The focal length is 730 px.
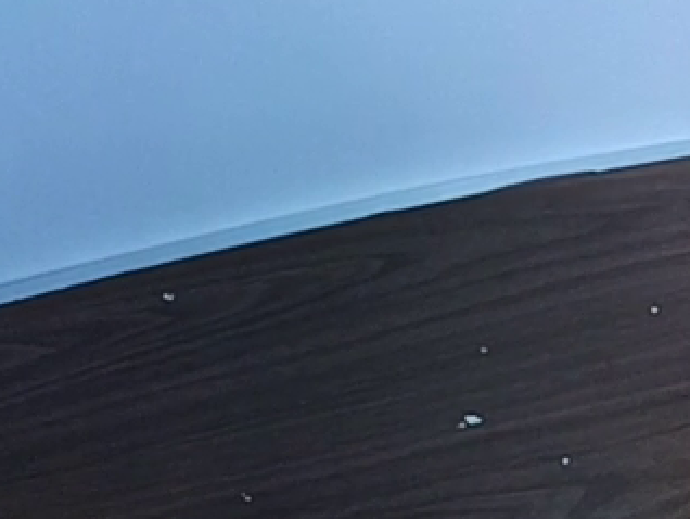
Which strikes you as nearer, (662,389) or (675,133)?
(662,389)

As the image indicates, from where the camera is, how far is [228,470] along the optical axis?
0.379 meters

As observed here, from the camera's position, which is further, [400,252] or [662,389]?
[400,252]

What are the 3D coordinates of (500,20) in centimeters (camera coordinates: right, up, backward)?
(9.8, 15.8, -45.5)

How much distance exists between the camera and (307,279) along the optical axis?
47.1cm

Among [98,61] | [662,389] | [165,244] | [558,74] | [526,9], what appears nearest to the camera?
[662,389]

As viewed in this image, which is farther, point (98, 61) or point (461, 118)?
point (461, 118)

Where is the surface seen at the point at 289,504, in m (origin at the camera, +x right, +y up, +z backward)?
(-0.031, -0.125, -0.361)

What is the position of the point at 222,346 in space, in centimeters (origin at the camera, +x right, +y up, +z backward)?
(-7.5, -5.2, -43.9)

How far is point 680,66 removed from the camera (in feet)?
1.643

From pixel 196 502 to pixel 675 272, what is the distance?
32.6cm

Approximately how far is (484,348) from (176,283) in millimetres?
207

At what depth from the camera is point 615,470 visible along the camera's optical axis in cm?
34.9

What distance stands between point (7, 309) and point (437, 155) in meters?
0.328

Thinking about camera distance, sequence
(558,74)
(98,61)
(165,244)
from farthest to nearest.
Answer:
1. (165,244)
2. (558,74)
3. (98,61)

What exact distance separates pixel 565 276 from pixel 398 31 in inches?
7.46

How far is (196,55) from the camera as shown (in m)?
0.435

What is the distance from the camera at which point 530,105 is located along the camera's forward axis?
19.93 inches

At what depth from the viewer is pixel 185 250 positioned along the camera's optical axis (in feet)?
1.645

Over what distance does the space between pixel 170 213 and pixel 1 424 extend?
0.187 meters

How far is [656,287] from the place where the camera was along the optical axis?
43.2 cm

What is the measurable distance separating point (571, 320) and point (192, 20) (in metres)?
0.291

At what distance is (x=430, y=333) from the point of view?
1.405 ft
